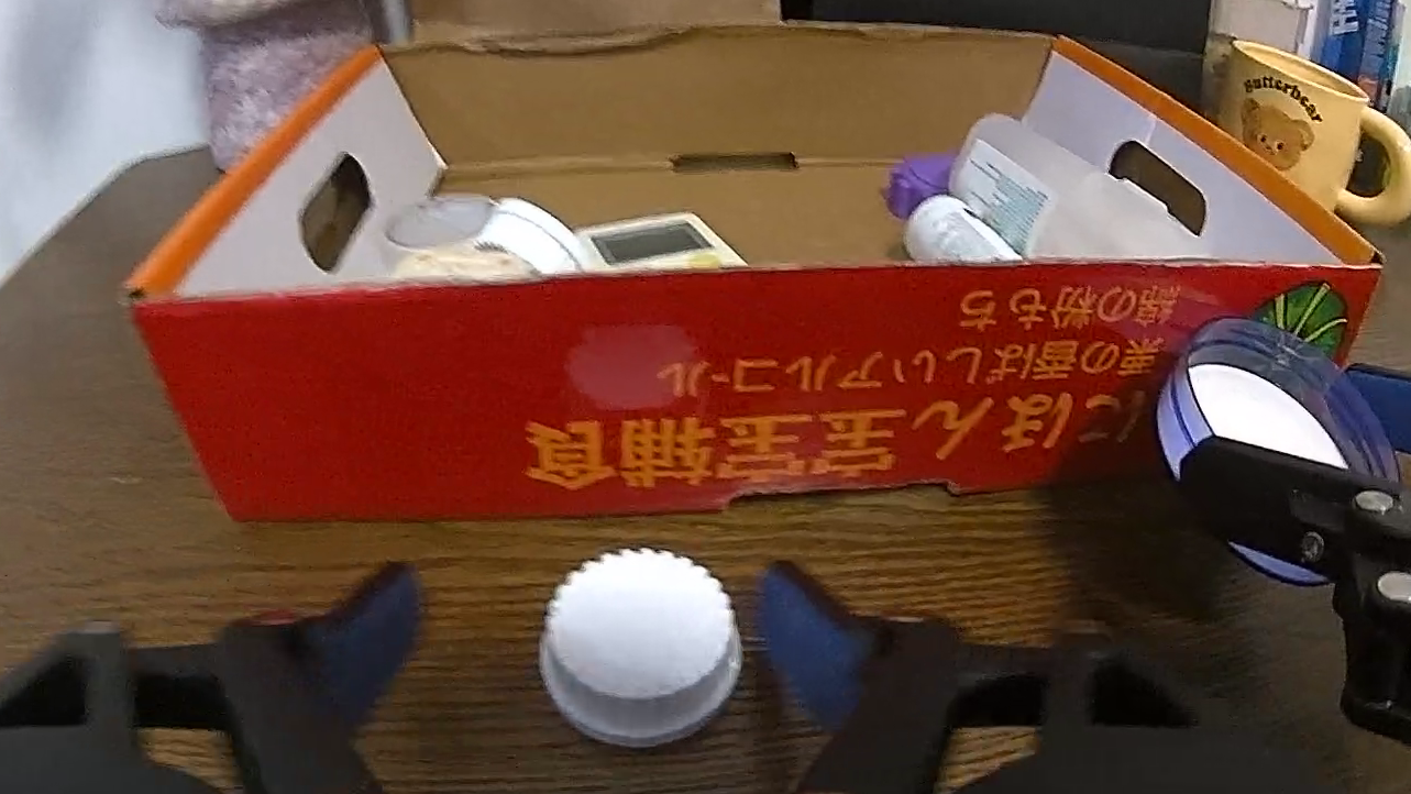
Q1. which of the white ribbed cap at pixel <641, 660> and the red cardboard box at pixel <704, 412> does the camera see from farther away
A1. The red cardboard box, it's more distant.

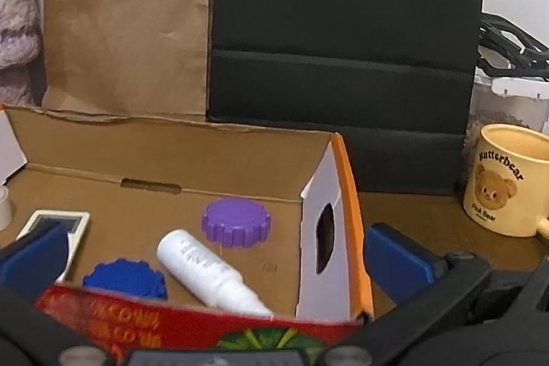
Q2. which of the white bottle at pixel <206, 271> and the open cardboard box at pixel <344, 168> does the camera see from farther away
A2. The open cardboard box, it's more distant.

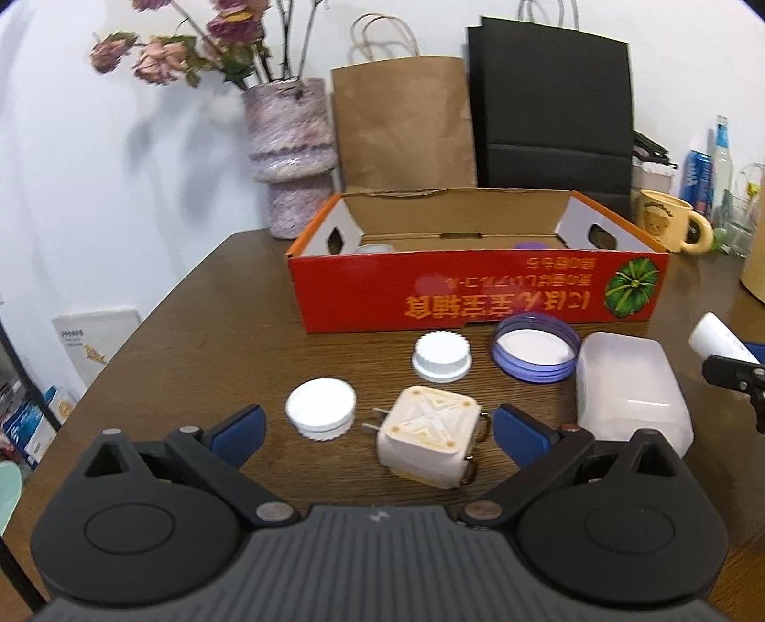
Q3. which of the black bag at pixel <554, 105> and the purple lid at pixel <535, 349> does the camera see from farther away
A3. The black bag, it's more distant.

